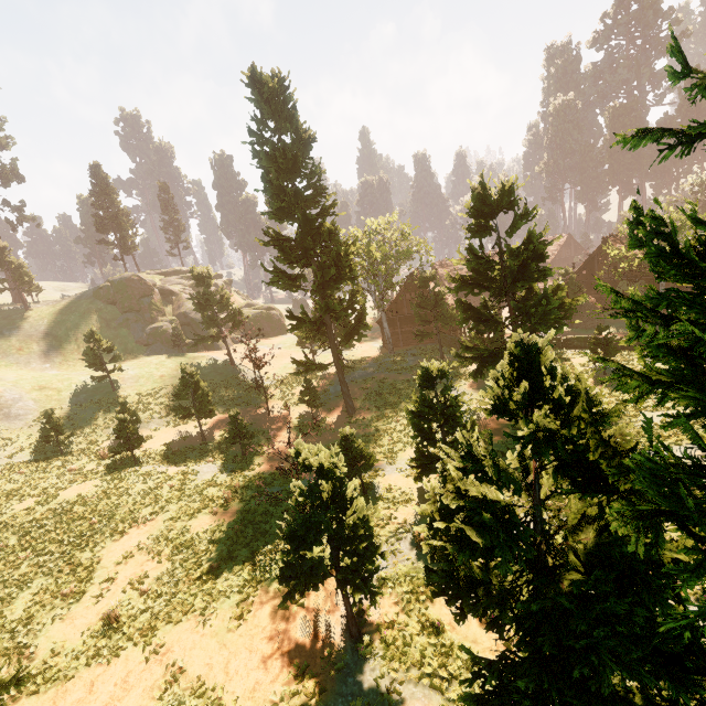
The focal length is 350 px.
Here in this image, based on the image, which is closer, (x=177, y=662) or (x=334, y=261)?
(x=177, y=662)

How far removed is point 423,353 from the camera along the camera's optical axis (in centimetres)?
3709

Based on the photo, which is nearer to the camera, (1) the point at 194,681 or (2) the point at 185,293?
(1) the point at 194,681

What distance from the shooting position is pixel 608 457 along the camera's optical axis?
12.5 ft

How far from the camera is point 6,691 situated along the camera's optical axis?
8859mm

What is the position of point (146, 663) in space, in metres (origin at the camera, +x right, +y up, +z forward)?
(-6.34, -9.52, 10.82)

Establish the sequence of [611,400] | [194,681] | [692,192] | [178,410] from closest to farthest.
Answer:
[194,681] < [611,400] < [178,410] < [692,192]

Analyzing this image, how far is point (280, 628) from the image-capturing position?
36.3 ft

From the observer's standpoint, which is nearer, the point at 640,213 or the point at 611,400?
the point at 640,213

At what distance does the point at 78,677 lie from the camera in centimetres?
1082

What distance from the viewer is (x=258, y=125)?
22.1m

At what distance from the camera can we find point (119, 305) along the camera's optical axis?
4566cm

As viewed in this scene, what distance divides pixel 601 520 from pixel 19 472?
1191 inches

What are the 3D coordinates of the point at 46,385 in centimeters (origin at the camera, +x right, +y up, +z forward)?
(-2889, -307, 3331)

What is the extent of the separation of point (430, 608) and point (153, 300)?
48.3 meters

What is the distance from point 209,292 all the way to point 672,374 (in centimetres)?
3816

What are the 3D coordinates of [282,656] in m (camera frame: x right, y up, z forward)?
(-2.03, -8.80, 10.23)

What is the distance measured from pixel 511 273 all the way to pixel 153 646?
20.9 m

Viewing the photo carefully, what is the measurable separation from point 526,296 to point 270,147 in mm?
18464

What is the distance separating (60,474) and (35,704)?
15.1 metres

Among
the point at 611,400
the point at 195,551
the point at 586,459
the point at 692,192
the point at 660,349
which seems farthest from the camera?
the point at 692,192

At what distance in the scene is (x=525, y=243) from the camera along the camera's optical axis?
57.7 feet

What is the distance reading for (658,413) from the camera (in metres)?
17.8
